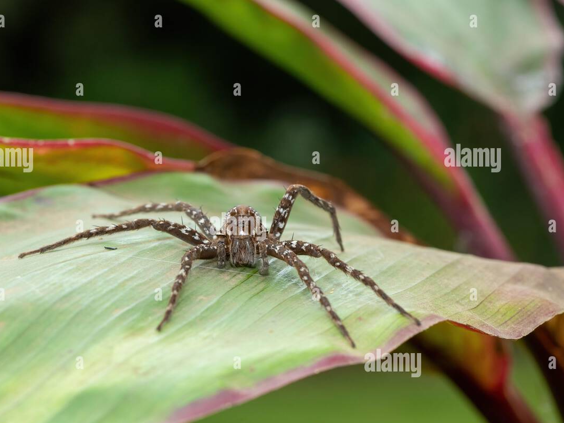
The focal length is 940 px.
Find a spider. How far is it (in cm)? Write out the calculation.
Location: (239, 245)
Opposite edges: (21, 253), (419, 321)
Size in pixels = sqrt((419 - 21)**2 + (321 - 253)**2) = 404 px
Real size ~ 6.5 cm
Distance = focal length * real size / size in pixels = 940 * 6.5 / 404 = 15.1 cm
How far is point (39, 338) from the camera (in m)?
0.116
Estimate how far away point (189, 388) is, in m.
0.106
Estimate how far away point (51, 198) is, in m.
0.149
